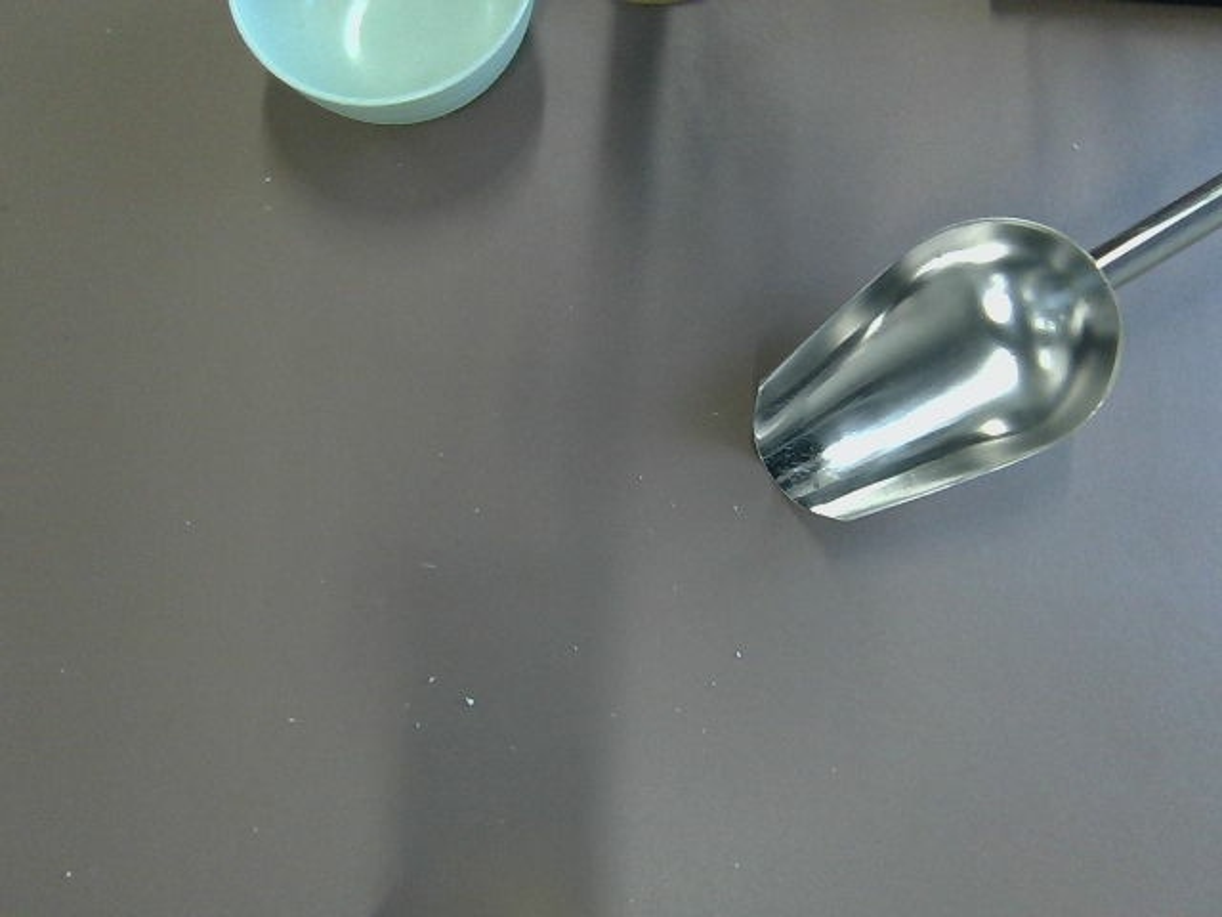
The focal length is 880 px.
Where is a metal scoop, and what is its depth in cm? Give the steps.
Location: (978, 352)
Edge pixels: (940, 232), (1062, 437)
Span in pixels = sqrt((1062 - 940)^2 + (437 - 232)^2) = 239 px
True span: about 9.6 cm
Distance from the camera = focal length * true span / span in pixels = 880 * 9.6 / 239 = 35.3 cm
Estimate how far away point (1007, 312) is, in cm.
35.4
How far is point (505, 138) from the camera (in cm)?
41.4
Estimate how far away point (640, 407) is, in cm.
39.3
